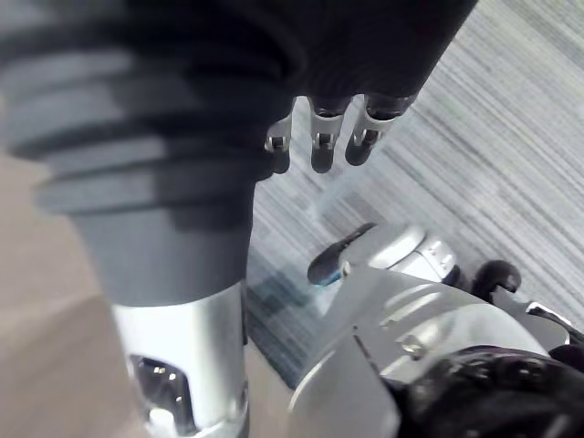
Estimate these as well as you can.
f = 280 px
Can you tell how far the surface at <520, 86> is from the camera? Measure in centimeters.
Roughly 52.1 centimeters.

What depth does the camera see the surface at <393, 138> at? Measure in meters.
Roughly 0.570 meters.

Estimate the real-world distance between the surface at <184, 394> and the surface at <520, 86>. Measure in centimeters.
Roughly 73.1 centimeters.

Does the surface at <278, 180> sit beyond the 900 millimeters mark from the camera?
No.

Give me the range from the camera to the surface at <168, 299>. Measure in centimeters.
Roughly 6.0 centimeters.

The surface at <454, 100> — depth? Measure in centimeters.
Roughly 54.5 centimeters.

